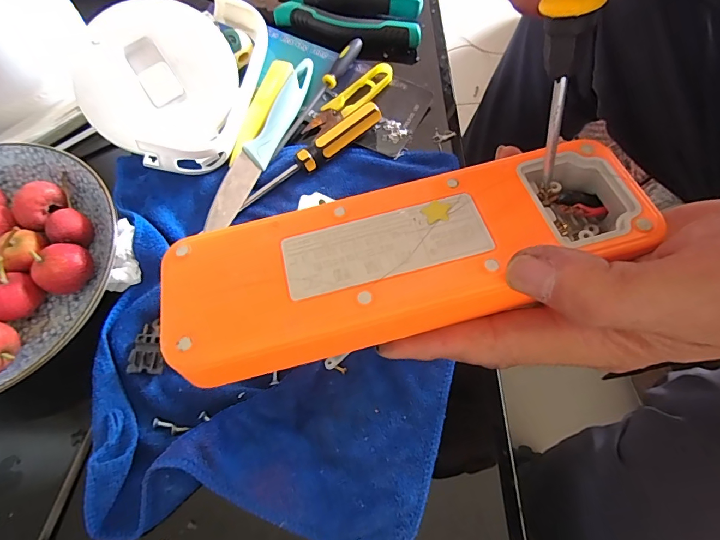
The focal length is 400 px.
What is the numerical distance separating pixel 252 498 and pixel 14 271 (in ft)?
0.679

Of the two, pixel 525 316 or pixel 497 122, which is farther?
pixel 497 122

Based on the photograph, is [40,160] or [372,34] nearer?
[40,160]

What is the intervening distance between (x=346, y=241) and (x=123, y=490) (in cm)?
20.0

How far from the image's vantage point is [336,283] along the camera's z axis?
149 mm

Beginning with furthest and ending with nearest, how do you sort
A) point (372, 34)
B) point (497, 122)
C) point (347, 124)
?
point (497, 122) > point (372, 34) > point (347, 124)

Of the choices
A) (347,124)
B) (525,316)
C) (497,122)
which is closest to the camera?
(525,316)

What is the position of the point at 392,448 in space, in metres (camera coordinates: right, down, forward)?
(0.019, 0.106, 0.238)

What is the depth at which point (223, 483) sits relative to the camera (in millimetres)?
227

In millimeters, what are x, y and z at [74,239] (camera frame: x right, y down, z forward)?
(-190, -21, 267)

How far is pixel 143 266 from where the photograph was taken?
0.276 metres

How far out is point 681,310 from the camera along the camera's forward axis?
0.382 ft

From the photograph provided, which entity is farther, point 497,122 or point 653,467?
point 497,122

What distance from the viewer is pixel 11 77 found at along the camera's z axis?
294 mm

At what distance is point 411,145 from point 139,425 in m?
0.277

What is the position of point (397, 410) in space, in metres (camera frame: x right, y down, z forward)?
(0.023, 0.086, 0.247)

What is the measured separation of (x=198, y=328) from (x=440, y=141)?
0.839 feet

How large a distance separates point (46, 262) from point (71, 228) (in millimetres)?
30

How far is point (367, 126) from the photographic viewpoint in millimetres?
316

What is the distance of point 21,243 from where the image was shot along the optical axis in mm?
257

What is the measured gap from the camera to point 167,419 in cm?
24.4

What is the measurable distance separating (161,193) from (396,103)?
20.2cm

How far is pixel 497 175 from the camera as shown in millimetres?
165
